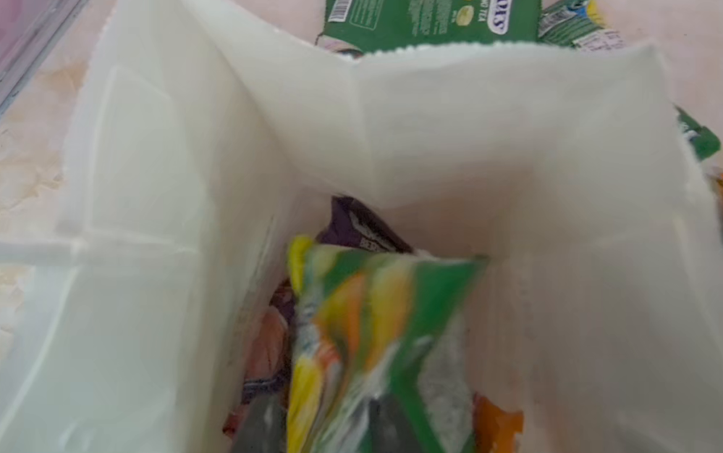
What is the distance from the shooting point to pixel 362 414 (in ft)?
0.44

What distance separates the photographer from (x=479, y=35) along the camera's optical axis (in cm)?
34.4

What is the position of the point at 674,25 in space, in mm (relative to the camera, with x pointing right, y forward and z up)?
(238, 376, 146)

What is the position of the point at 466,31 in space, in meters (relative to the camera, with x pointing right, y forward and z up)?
(0.075, 0.345, 0.133)

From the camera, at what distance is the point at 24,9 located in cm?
45.3

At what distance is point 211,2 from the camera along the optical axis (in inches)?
4.46

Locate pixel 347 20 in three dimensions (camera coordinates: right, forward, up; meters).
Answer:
(-0.012, 0.370, 0.153)

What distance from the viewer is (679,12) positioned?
1.239ft

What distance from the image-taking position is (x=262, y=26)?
0.393 ft

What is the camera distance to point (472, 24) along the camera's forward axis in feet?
1.13

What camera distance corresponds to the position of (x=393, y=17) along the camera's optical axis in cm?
36.6

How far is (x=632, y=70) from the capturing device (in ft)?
0.32
